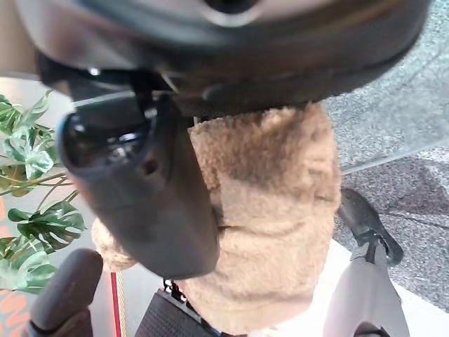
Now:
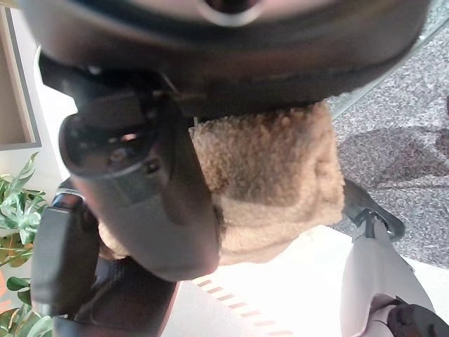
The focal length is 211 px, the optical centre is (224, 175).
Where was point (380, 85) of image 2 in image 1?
[428, 110]
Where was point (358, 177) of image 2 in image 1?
[373, 197]
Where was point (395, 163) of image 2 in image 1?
[415, 193]
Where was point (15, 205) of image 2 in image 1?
[24, 137]
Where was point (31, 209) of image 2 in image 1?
[39, 147]
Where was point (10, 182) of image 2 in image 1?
[22, 113]
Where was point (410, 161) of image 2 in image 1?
[430, 196]
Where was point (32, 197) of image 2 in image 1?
[42, 135]
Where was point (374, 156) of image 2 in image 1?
[397, 181]
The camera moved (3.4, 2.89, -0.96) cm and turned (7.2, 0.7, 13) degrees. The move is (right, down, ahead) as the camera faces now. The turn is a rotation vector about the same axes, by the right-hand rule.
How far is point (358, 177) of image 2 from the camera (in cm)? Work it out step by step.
Same point in image 1: (373, 197)
Lens distortion: small
Corrected for the turn = (373, 197) rotated by (-7.2, -0.7, -13) degrees = (375, 189)
Parallax in x = 375 − 358 = 17 px
Pixels from centre = 375 − 224 = 151 px
Depth = (focal length × move right − pixels from centre × move ahead) / parallax = (211 × 3.4 − 151 × (-0.96)) / 17 = (717.4 − (-144.96)) / 17 = 862.36 / 17 = 50.7 cm
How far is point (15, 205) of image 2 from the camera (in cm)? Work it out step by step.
Same point in image 1: (24, 137)
Lens distortion: small
Corrected for the turn = (24, 137) rotated by (-7.2, -0.7, -13) degrees = (19, 210)
Parallax in y = 210 − 205 = 5 px, too small to triangulate
Depth ≈ 97.8 cm
